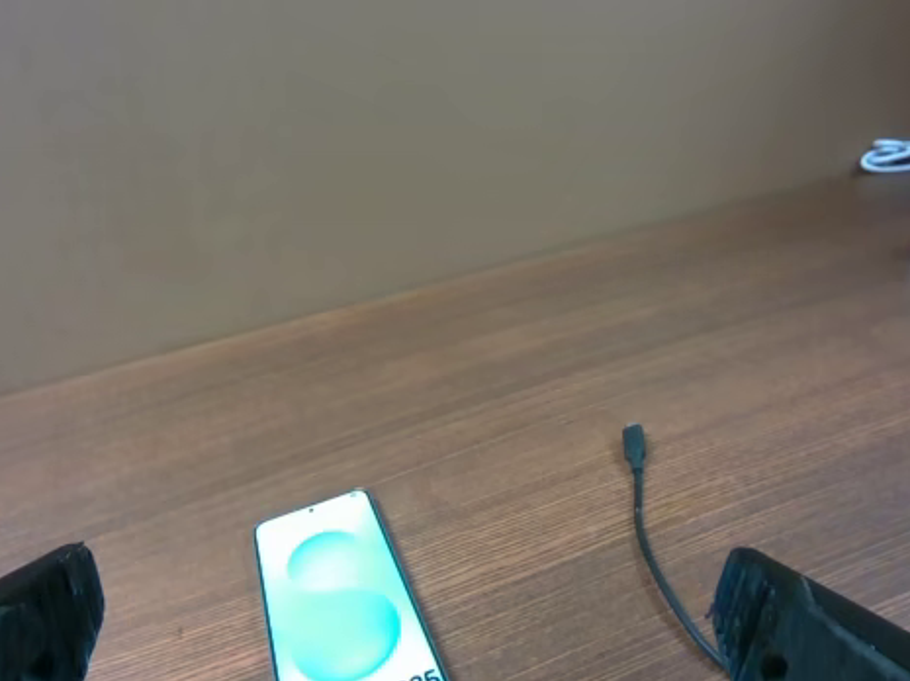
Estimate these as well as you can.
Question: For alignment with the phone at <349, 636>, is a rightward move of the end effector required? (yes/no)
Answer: No.

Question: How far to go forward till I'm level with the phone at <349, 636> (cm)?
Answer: Roughly 13.1 cm.

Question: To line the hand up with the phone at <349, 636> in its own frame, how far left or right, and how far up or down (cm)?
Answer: 3.1 cm to the left, 17.0 cm down.

